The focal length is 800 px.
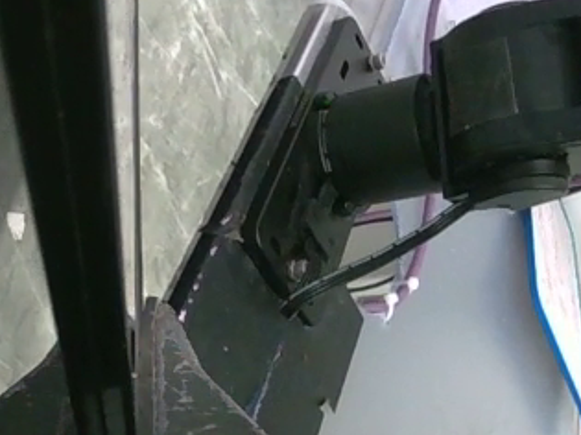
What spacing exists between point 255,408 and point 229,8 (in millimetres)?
196

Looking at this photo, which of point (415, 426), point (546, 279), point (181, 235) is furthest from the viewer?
point (546, 279)

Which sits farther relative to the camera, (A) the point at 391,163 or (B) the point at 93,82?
(A) the point at 391,163

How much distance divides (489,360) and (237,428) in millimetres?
594

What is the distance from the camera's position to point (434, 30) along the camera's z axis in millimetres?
643

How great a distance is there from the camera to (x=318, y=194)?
423 millimetres

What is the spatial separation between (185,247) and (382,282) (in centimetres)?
17.8

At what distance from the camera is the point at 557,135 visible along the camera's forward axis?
1.151 ft

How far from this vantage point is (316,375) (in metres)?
0.407

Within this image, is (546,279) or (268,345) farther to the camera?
(546,279)

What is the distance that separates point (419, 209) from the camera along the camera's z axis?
1.735 feet

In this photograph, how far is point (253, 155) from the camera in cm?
39.2

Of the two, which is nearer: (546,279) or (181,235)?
(181,235)

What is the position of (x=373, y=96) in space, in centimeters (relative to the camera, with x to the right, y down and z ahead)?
(4.1, -6.2, 42.0)

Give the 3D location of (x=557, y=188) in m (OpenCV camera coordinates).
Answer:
(0.113, -0.012, 0.365)

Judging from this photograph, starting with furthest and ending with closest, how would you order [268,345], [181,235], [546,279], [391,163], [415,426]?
[546,279] → [415,426] → [391,163] → [268,345] → [181,235]

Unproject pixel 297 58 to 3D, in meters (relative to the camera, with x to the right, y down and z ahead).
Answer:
(0.002, -0.089, 0.451)

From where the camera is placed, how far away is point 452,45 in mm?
381

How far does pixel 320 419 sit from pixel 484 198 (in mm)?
133

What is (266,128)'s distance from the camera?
40.5cm

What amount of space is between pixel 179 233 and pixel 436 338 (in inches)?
10.99

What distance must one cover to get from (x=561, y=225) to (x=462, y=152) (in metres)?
0.601

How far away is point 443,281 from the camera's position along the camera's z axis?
59.0cm
